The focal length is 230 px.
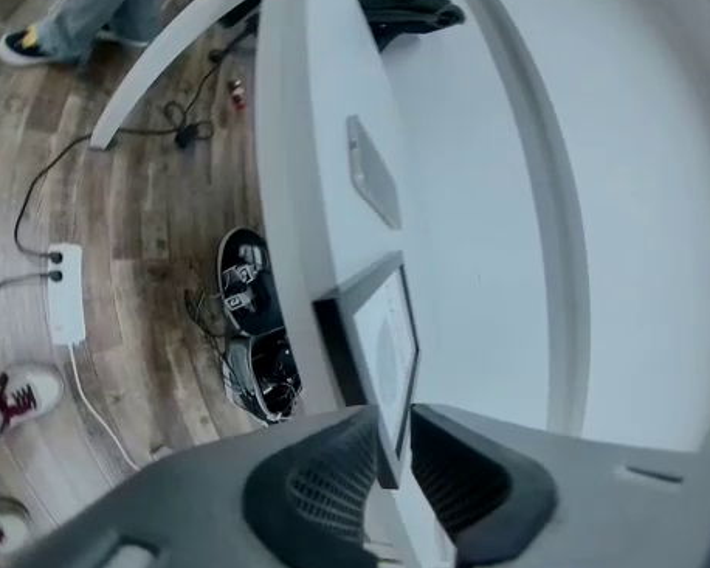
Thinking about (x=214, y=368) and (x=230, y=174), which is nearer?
(x=214, y=368)

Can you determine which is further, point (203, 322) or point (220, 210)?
point (220, 210)

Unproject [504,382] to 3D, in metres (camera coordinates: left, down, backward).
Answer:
(-0.764, 0.514, -0.994)

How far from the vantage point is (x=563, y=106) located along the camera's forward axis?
0.693 m

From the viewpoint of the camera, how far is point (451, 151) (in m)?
1.037

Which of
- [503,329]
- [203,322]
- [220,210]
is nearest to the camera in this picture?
[203,322]

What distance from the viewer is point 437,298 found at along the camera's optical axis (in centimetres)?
110.4

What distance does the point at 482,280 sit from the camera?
1019 mm

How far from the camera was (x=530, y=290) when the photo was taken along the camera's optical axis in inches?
36.69

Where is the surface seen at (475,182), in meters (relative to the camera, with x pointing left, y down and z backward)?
(-0.573, -0.512, -1.006)

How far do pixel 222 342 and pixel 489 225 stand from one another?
3.941ft

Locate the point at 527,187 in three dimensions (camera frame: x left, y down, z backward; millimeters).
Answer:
(-820, -493, -908)

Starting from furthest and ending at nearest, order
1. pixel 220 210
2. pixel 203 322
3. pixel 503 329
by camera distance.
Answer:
pixel 503 329 > pixel 220 210 > pixel 203 322

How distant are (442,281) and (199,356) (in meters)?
1.040

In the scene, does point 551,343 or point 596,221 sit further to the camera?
point 551,343

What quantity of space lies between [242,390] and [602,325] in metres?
1.482

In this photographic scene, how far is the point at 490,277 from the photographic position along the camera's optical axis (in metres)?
1.005

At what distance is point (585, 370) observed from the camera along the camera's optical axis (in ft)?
2.492

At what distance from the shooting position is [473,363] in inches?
41.47

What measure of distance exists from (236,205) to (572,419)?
1.981 meters

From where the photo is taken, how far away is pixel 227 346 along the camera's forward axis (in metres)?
0.722

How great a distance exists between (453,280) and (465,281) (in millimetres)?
62

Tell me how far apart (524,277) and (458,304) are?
0.360m
